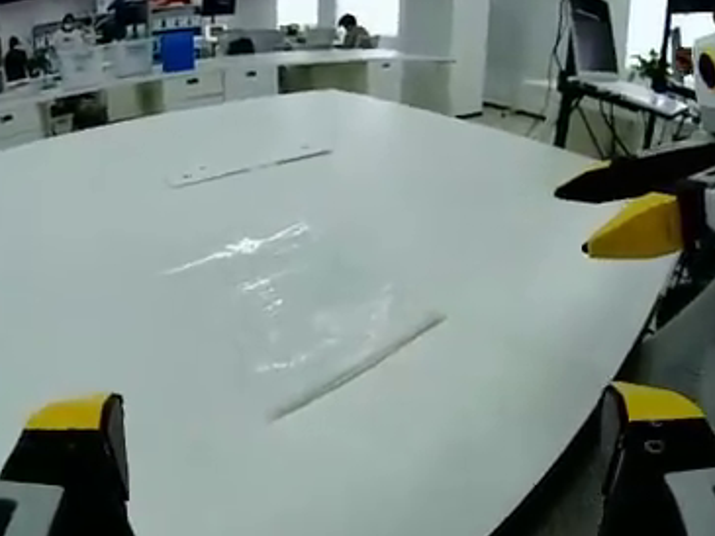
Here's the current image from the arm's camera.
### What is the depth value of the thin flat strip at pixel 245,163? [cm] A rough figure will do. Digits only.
67

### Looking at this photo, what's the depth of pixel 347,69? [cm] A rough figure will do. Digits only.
311

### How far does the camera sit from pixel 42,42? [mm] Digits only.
4016

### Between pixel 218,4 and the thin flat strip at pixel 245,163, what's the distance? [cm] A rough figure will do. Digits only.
539

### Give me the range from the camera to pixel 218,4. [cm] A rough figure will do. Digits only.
456

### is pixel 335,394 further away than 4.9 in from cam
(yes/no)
Yes

